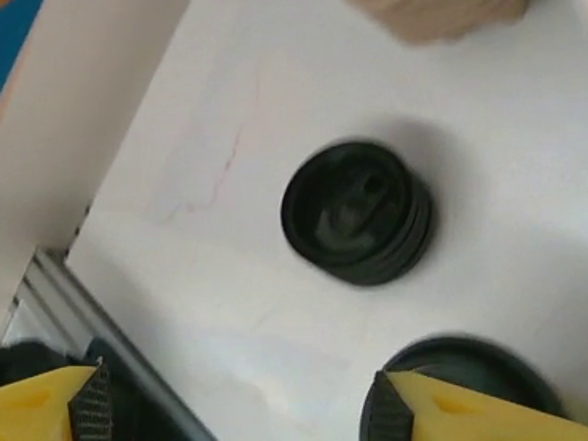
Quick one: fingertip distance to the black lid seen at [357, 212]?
~321mm
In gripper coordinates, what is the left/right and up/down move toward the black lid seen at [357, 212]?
77mm right, then 132mm down
